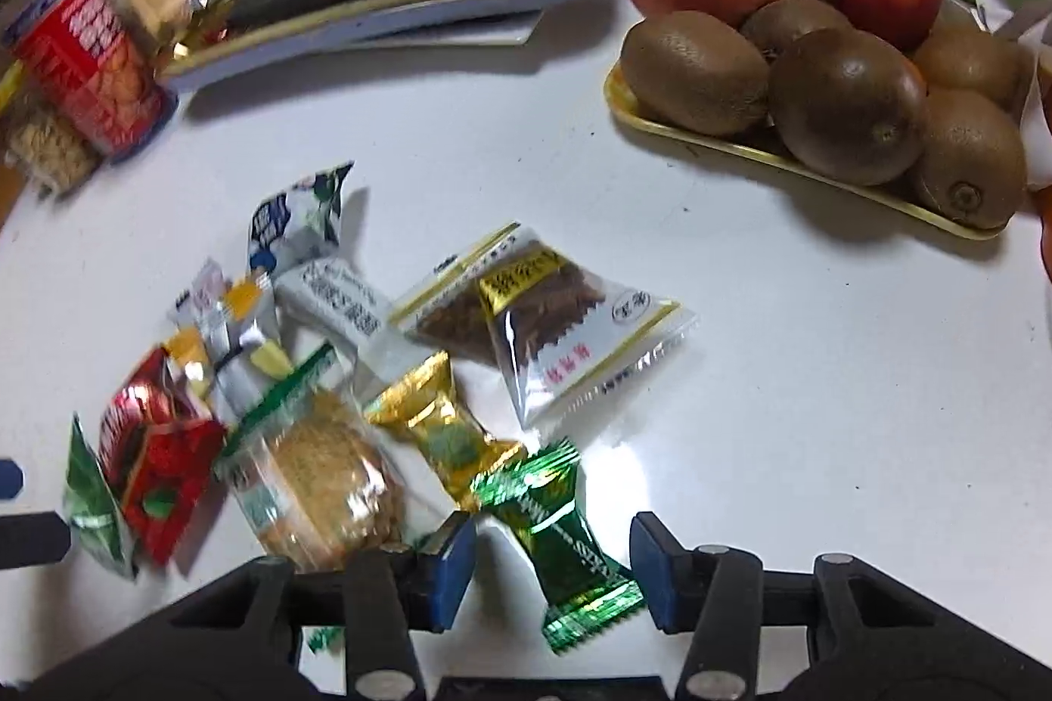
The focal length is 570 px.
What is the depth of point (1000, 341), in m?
0.17
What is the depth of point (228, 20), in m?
0.23
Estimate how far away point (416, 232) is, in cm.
22.6
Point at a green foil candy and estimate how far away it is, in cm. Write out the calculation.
Location: (591, 591)
Opposite edges: (522, 462), (602, 628)
Size in the image = √((602 - 522)² + (628 - 462)²) = 184 px
Actual size ≈ 5.5 cm
Distance = focal length × actual size / size in the image = 570 × 5.5 / 184 = 17.0 cm
